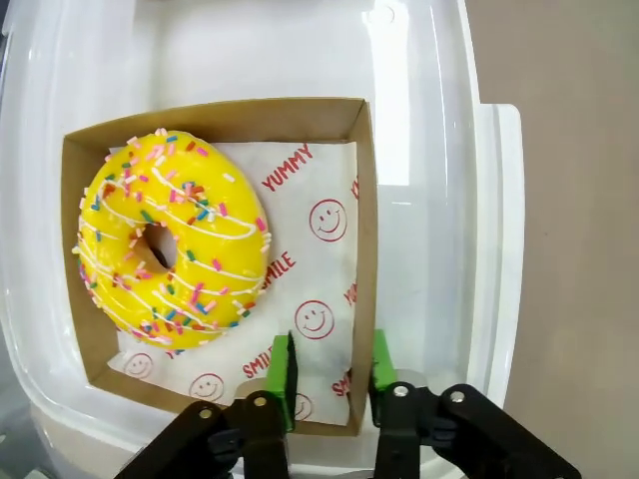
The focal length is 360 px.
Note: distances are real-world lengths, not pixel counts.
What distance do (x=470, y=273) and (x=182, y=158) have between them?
12.0 cm

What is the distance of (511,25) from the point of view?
0.433 feet

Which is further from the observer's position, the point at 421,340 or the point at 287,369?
the point at 421,340

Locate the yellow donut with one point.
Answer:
(171, 240)

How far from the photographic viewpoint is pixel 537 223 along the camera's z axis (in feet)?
0.471

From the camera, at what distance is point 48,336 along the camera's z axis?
193mm

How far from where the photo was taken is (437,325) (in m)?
0.145

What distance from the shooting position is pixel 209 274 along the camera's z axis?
0.422 ft

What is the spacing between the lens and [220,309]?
134mm

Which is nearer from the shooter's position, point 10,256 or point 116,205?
point 116,205

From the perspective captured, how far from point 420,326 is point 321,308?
0.142ft

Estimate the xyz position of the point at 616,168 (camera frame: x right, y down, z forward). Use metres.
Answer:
(0.147, -0.038, 0.133)

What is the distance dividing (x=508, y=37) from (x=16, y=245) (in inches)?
12.47

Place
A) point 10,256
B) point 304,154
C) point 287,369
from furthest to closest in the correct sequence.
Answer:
point 10,256 > point 304,154 > point 287,369

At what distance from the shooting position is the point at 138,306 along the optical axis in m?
0.136

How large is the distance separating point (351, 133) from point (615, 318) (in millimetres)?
166

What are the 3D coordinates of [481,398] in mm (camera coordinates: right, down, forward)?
(48, 45, 92)

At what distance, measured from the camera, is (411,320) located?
0.149 metres
